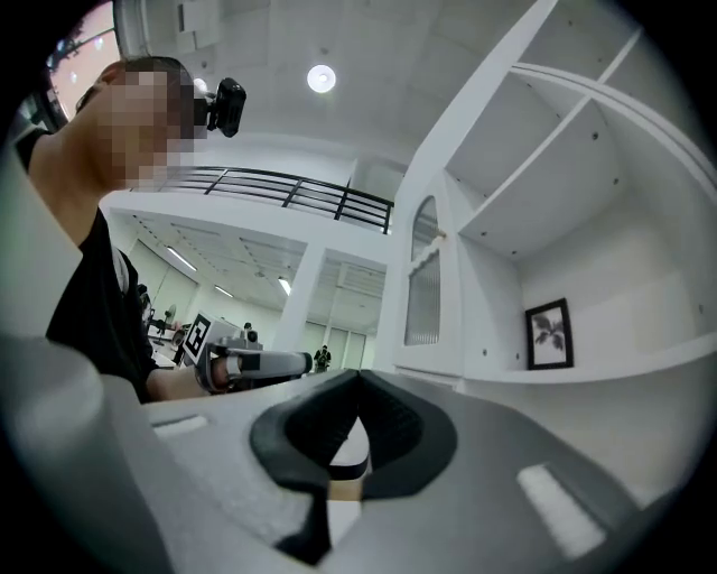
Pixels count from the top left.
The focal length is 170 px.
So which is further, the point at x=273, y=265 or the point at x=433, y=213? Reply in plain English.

The point at x=273, y=265 is the farther one.

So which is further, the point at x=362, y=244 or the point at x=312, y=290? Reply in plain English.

The point at x=362, y=244 is the farther one.

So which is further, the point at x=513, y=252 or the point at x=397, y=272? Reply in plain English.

The point at x=397, y=272 is the farther one.

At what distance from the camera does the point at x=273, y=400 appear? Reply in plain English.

Somewhere near 0.06 metres.

